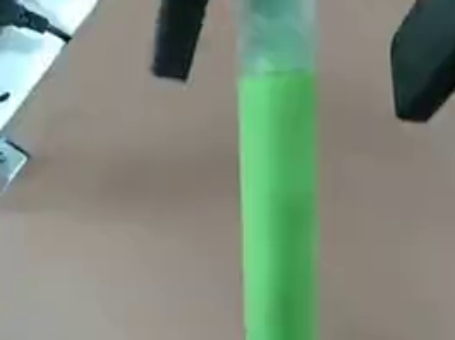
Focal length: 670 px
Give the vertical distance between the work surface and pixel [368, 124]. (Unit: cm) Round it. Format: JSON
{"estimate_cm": 0}
